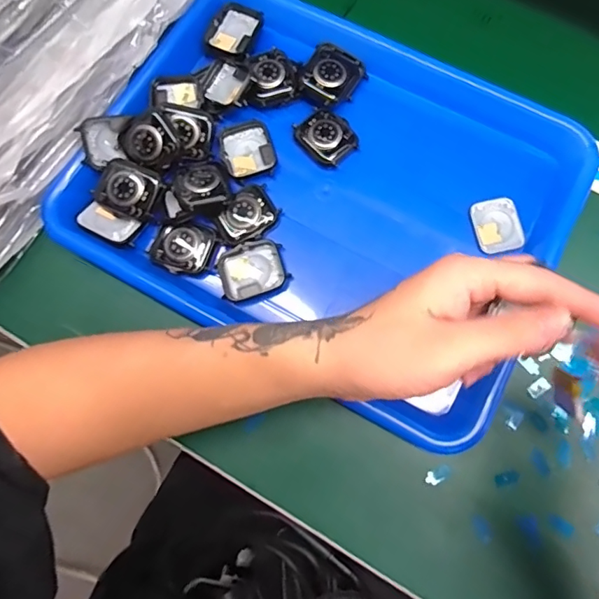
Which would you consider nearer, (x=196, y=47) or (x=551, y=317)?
(x=551, y=317)

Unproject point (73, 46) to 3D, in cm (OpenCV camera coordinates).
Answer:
(-14.8, -17.0, 32.8)

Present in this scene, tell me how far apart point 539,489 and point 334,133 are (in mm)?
280

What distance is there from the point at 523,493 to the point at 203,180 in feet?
0.987

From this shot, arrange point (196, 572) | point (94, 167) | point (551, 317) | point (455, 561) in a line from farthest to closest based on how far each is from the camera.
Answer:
point (196, 572) > point (94, 167) > point (455, 561) > point (551, 317)

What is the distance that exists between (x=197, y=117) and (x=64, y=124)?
0.290 feet

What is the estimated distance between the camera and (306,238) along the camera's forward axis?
0.361m

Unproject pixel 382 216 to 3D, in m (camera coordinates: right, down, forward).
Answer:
(0.064, -0.063, 0.357)

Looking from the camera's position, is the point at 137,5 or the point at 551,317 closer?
the point at 551,317

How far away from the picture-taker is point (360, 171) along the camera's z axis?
361 mm

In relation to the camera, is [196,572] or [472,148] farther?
[196,572]

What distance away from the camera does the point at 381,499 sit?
12.93 inches

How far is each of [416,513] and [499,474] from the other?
5.9cm

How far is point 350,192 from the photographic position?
1.180ft

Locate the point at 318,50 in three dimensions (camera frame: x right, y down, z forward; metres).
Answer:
(0.016, -0.197, 0.365)

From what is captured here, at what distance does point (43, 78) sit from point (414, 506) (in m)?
0.367

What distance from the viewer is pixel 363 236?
35.8cm

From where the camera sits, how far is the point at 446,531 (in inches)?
12.72

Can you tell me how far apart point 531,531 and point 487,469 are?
0.145ft

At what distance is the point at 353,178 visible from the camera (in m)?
0.360

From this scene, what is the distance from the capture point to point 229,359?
26.9 centimetres

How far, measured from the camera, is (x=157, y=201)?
1.164 feet

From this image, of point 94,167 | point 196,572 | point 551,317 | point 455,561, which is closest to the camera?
point 551,317
